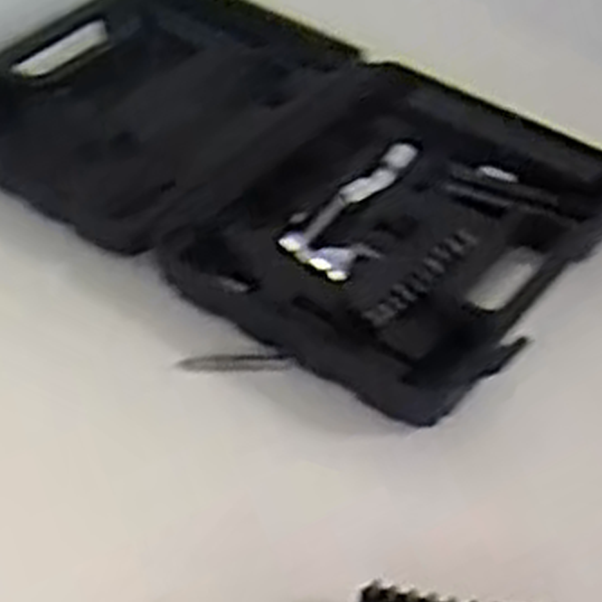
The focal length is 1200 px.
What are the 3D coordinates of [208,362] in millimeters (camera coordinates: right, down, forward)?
(-42, 28, 547)

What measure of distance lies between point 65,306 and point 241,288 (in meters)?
0.09

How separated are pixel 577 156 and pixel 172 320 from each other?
0.23 meters

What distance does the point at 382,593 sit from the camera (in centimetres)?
45.5

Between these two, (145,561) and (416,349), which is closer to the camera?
(145,561)

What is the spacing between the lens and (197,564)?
477mm

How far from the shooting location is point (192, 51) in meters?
0.69

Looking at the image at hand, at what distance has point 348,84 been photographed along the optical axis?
25.73 inches

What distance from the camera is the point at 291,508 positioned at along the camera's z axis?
19.33 inches

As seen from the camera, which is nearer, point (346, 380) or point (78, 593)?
point (78, 593)

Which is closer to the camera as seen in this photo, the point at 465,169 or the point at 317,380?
the point at 317,380

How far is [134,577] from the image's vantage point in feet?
1.55

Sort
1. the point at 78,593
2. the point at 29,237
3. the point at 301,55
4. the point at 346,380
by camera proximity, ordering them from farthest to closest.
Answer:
the point at 301,55 → the point at 29,237 → the point at 346,380 → the point at 78,593

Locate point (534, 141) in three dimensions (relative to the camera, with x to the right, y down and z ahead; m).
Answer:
(0.120, -0.082, 0.628)

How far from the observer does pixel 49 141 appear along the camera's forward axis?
2.105ft

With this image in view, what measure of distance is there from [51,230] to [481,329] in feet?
0.72

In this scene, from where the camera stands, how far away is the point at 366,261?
0.59 metres

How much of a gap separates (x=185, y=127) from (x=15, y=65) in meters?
0.11

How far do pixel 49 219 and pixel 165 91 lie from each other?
11.0cm

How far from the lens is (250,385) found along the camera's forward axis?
0.54 m

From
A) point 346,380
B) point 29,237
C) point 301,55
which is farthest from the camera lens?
point 301,55

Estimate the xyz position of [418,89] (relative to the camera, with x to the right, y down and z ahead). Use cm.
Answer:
(6.3, -11.5, 65.8)

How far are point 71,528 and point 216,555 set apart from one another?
61mm
